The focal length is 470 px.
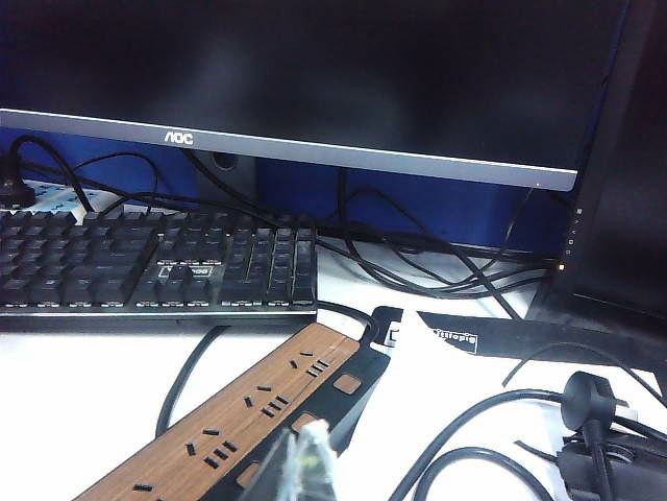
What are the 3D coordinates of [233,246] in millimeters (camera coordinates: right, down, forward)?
(-93, -2, 417)

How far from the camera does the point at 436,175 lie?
1.205 ft

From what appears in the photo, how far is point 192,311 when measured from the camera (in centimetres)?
36.3

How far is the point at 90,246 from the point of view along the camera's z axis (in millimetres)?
412

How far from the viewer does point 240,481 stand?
0.747 feet

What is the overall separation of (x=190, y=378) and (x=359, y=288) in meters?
0.18

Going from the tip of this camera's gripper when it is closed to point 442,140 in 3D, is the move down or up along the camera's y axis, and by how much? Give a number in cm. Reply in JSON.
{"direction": "up", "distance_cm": 11.9}

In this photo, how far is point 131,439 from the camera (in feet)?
0.95

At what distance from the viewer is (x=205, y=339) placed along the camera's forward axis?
371 mm

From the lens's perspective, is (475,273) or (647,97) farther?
(475,273)

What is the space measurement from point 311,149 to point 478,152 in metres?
0.13

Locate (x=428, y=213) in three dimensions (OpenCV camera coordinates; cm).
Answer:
(10.1, -4.0, 53.4)

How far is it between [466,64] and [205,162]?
0.913 feet

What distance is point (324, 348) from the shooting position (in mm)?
324

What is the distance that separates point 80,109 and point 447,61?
0.963 feet

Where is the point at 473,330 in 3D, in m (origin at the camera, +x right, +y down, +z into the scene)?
(0.113, 0.068, 0.398)

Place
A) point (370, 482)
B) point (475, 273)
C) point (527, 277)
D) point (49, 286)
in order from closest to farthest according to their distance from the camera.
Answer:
point (370, 482), point (49, 286), point (475, 273), point (527, 277)

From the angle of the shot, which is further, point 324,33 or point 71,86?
point 71,86

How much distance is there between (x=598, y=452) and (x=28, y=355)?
38.0cm

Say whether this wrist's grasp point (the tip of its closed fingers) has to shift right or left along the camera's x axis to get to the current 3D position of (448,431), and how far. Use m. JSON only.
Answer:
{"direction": "right", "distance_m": 0.077}

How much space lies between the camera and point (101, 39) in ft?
1.18

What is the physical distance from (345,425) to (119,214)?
1.008 ft

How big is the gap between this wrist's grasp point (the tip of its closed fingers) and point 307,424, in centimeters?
17.8

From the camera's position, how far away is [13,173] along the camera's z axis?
1.600 ft

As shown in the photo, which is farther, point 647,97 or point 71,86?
point 71,86

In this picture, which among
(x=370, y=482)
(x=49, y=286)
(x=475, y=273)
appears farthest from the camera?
(x=475, y=273)

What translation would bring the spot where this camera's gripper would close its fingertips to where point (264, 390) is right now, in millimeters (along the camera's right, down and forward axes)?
(-36, 47, 187)
